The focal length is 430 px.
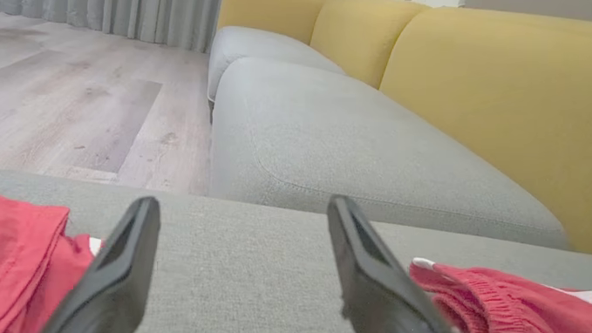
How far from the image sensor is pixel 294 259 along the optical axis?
341 mm

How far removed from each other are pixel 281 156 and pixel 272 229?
0.298 metres

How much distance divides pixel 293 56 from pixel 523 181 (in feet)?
3.685

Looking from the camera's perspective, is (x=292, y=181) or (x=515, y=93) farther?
(x=515, y=93)

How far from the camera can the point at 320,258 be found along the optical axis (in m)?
0.355

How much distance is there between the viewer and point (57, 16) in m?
3.150

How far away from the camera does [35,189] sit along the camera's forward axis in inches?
13.55

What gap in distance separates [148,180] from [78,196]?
0.871 metres

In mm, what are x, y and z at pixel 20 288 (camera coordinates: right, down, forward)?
(-139, 62, 197)

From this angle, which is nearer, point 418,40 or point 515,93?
point 515,93

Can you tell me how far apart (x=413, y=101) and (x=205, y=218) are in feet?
3.831

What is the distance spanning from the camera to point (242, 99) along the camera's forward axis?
3.303 ft

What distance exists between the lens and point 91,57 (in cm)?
235.8

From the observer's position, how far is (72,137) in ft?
4.304

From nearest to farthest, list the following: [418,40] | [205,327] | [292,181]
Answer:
1. [205,327]
2. [292,181]
3. [418,40]

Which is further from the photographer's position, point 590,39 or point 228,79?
point 228,79

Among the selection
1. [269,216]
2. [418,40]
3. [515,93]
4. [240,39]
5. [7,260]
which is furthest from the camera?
[240,39]

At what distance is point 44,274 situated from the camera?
0.216 m

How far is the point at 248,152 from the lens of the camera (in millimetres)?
712

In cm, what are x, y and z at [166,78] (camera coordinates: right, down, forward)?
(-72.2, -48.8, 231.8)

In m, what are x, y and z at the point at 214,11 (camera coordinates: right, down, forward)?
(-0.647, -1.234, 3.373)

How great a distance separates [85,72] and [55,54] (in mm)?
355

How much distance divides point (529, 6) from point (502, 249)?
1.265 meters
